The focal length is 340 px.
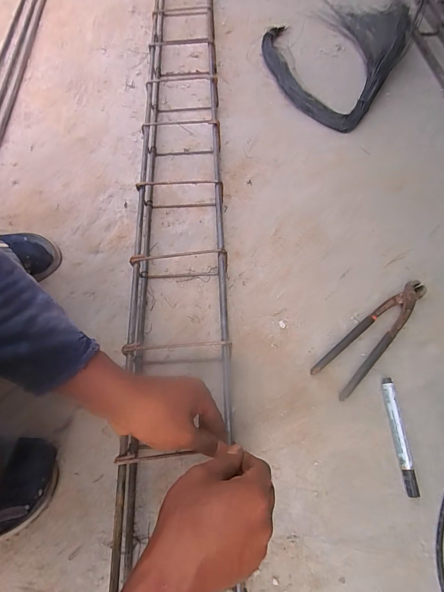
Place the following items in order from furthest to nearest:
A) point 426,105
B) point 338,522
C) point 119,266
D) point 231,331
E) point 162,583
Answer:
point 426,105 → point 119,266 → point 231,331 → point 338,522 → point 162,583

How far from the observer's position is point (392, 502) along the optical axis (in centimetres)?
41.5

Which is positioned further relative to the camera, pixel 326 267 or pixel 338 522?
pixel 326 267

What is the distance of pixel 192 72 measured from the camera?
0.807 meters

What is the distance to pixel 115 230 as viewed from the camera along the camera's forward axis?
61.9 cm

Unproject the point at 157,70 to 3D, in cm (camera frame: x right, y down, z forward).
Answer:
(-15.4, -53.2, 79.4)

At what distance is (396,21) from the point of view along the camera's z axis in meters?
0.802

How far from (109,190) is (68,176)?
99 mm

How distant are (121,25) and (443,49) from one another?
85.6 cm

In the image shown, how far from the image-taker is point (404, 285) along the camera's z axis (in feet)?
1.765

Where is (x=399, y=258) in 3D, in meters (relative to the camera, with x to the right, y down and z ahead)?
(0.298, -0.063, 0.562)

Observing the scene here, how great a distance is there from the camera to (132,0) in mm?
1004

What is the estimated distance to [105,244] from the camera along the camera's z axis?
60.6 centimetres

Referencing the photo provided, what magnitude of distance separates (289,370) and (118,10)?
1148 mm

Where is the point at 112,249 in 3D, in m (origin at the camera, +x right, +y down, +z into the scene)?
(-0.195, -0.082, 0.598)

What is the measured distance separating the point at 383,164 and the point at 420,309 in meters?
0.312

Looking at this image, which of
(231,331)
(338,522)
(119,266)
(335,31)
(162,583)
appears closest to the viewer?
(162,583)

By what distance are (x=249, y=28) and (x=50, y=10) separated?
585 millimetres

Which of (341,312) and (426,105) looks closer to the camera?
(341,312)

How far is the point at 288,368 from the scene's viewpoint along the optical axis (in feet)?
1.621

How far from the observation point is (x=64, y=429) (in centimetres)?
47.1

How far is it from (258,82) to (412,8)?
0.420 metres

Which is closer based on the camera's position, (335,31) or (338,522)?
(338,522)
